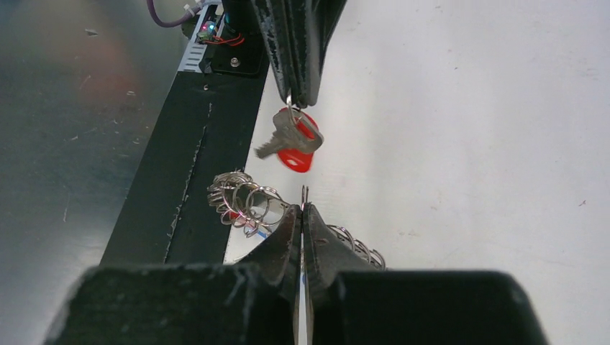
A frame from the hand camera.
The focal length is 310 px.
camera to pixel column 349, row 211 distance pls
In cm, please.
roughly 35.7 cm
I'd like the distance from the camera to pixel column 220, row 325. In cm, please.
roughly 3.0 cm
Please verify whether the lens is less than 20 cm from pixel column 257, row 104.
no
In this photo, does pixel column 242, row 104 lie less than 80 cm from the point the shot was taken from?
yes
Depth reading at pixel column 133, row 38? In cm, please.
roughly 46.9 cm
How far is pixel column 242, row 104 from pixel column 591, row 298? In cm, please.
roughly 45.5 cm
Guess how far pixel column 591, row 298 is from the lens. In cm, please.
roughly 32.0 cm
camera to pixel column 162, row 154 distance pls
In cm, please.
roughly 38.5 cm
